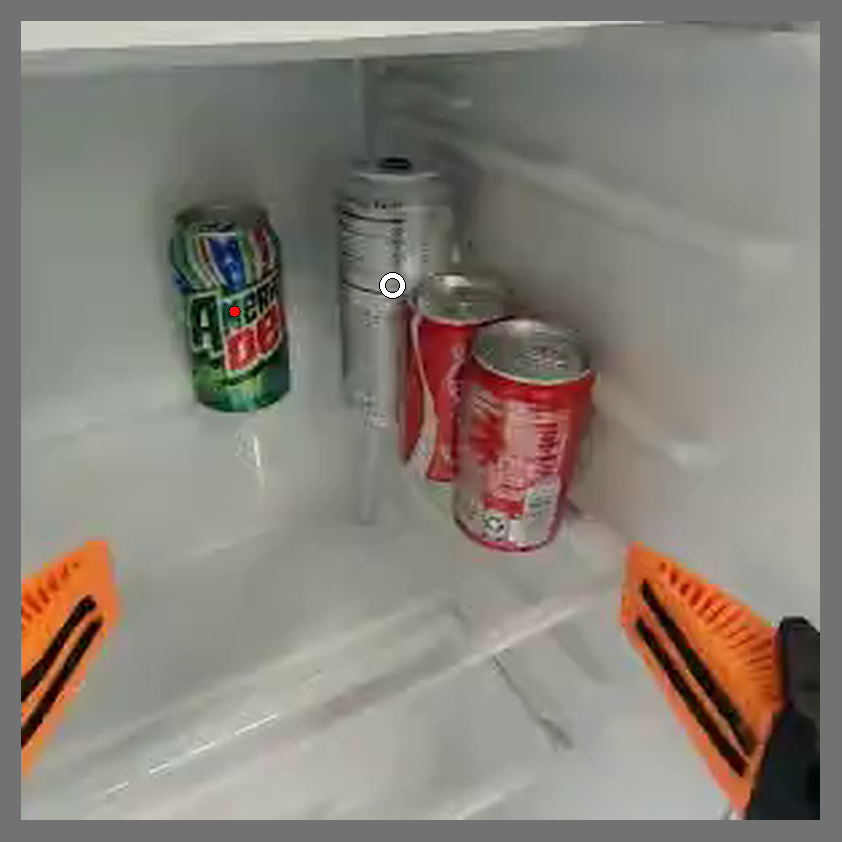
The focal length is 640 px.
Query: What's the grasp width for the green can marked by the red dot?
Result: 5.8 cm.
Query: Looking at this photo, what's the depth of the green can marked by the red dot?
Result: 36.9 cm.
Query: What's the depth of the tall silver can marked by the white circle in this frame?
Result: 34.6 cm.
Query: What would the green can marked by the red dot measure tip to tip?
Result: 12.7 cm.
